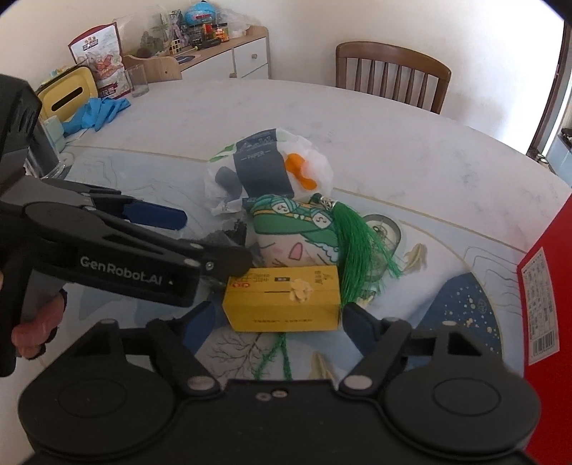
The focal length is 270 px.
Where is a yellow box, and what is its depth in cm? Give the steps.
Location: (269, 299)
Opposite edges: (223, 301), (340, 297)
Apparent size = √((340 − 223)² + (301 − 297)²) = 117 px
Physical size ≈ 7.1 cm
Depth = focal length × physical size ÷ apparent size = 270 × 7.1 ÷ 117 = 16.4 cm
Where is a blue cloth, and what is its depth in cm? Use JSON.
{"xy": [98, 112], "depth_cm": 43.2}
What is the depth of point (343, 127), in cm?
35.2
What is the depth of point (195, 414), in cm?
4.5
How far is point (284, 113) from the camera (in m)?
0.38
